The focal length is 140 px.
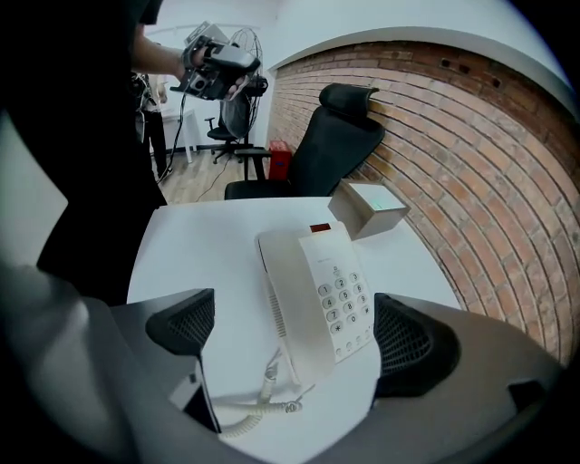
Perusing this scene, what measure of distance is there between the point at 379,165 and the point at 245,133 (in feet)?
3.361

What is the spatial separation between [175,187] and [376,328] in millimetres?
2056

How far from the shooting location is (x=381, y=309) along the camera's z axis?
0.223ft

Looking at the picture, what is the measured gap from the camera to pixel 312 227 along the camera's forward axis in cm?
22.8

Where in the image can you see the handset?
(285, 298)

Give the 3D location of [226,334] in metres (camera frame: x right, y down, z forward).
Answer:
(-0.094, 0.155, 0.158)

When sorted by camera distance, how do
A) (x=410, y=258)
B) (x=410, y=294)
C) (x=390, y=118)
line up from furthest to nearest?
(x=390, y=118)
(x=410, y=258)
(x=410, y=294)

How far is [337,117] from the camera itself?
1.879ft

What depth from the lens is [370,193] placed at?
314 millimetres

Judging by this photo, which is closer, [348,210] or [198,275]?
[198,275]

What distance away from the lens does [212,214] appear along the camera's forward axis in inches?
11.55

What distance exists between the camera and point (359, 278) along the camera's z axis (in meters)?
0.207

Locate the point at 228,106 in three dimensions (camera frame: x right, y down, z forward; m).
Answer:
(-0.444, -0.865, 0.737)

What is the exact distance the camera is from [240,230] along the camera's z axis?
28.2cm

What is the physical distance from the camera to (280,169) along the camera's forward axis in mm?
1365

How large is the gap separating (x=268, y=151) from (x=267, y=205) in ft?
2.201

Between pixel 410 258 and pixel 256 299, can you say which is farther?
pixel 410 258

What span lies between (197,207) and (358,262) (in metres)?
0.369
